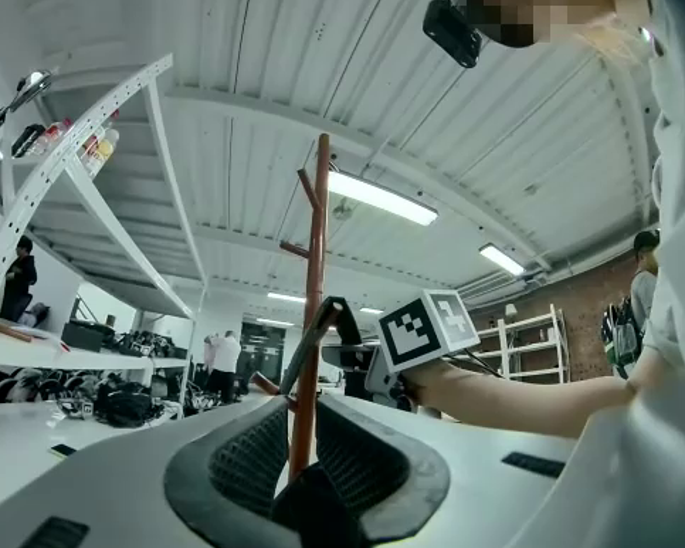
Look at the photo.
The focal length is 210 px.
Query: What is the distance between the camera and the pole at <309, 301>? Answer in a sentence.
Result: Measured from the camera, the pole at <309, 301> is 36.9 centimetres away.
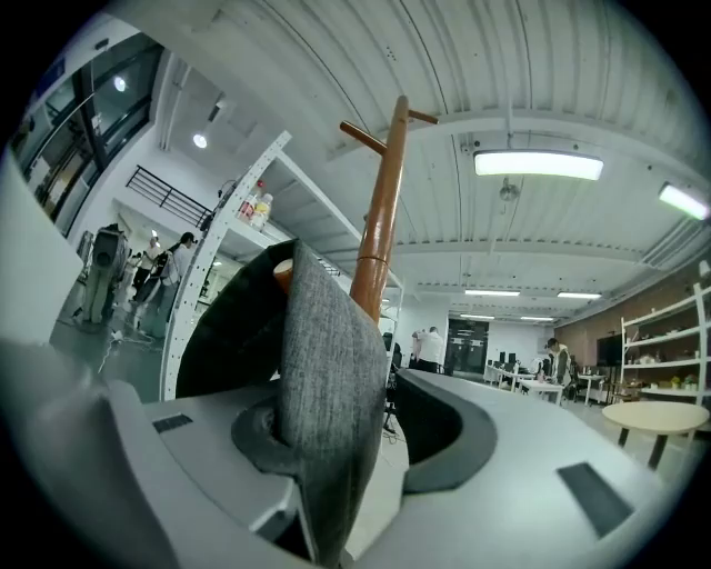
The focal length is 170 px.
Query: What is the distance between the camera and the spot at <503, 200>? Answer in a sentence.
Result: Measured from the camera, the spot at <503, 200> is 114.5 centimetres away.
